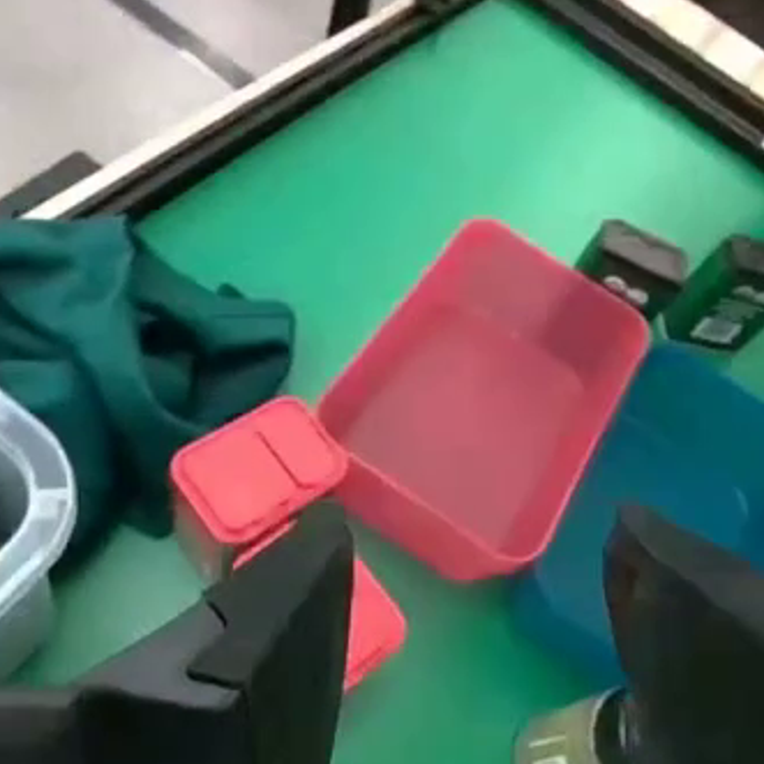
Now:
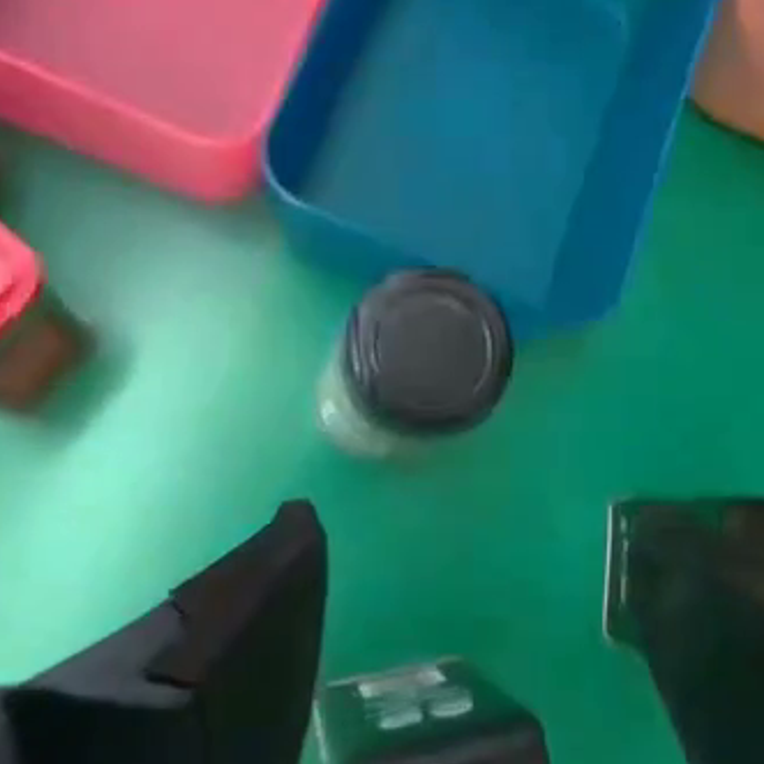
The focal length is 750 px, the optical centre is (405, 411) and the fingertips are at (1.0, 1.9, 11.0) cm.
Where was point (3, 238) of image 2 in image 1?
[391, 608]
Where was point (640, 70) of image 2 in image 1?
out of view
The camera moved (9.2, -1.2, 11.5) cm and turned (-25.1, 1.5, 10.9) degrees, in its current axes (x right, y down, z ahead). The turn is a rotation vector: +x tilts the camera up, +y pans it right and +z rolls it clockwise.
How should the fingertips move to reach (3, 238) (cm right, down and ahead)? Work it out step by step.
Same point in image 1: (391, 608)
Lens distortion: small
With the camera's turn undone = (391, 608) rotated by (25.1, -1.5, -10.9) degrees = (377, 277)
Shift in x = 377 - 3 = 374 px
Pixels from centre = 377 - 405 = -28 px
Depth = (focal length * move right - pixels from centre * move ahead) / shift = (750 * 9.2 - (-28) * 11.5) / 374 = (6900 - (-322)) / 374 = 7222 / 374 = 19.3 cm
Right of the camera ~ -10.5 cm
Down from the camera ~ -4.5 cm
Offset = (right, down, depth) - fingertips = (-10.5, -4.5, 19.3) - (1.0, 1.9, 11.0) = (-11.5, -6.4, 8.3) cm
Between the fingers? no
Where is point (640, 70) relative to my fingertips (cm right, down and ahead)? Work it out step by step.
Same point in image 1: out of view, so can't triangulate
Estimated depth ~ 29.8 cm
Right of the camera ~ 9.4 cm
Down from the camera ~ -13.7 cm
Offset = (right, down, depth) - fingertips = (9.4, -13.7, 29.8) - (1.0, 1.9, 11.0) = (8.4, -15.6, 18.8) cm
Between the fingers? no
